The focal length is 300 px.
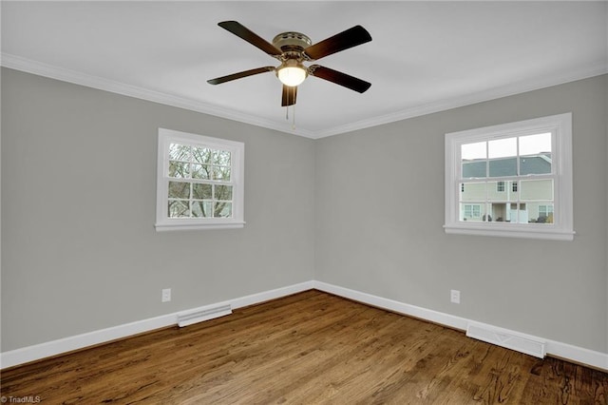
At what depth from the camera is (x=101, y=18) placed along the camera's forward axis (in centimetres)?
196

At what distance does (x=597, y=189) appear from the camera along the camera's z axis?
2.52 meters

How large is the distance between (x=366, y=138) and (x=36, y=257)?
3.81 meters

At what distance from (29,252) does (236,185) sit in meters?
2.10

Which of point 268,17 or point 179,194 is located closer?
point 268,17

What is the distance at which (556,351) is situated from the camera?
2699 millimetres

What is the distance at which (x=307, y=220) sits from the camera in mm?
4801

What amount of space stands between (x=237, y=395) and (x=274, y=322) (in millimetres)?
1328

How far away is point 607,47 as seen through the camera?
2232 millimetres

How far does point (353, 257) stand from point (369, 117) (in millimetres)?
1960

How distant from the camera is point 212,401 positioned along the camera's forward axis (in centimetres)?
204

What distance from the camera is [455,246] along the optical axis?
3355mm

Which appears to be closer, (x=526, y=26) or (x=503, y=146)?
(x=526, y=26)

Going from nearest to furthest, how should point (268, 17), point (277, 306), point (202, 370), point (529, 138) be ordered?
point (268, 17)
point (202, 370)
point (529, 138)
point (277, 306)

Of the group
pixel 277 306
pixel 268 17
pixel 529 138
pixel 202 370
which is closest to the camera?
pixel 268 17

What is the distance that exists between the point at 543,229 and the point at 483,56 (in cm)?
166

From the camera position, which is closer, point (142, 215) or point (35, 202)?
point (35, 202)

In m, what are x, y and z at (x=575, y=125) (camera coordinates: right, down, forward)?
(2.38, -0.68, 2.63)

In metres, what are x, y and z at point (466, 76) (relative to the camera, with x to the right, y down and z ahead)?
(1.49, -1.15, 2.76)

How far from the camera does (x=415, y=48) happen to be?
2297 millimetres

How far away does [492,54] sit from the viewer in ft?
7.75

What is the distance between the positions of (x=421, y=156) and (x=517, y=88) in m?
1.12

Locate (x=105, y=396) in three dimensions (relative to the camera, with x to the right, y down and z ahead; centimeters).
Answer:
(-137, 135, 208)
